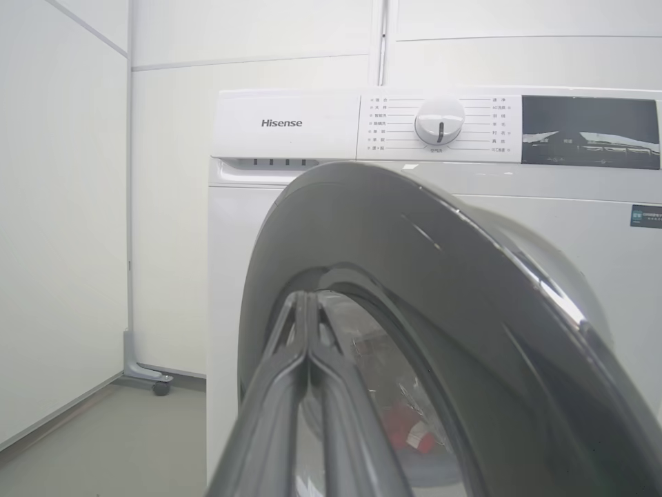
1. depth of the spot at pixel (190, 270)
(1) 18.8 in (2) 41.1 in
2
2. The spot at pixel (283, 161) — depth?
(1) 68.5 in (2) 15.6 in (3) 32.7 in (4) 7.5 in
2
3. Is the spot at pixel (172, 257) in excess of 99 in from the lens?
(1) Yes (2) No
2
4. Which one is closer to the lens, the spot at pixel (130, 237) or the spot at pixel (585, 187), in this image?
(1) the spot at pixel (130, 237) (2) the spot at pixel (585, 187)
2
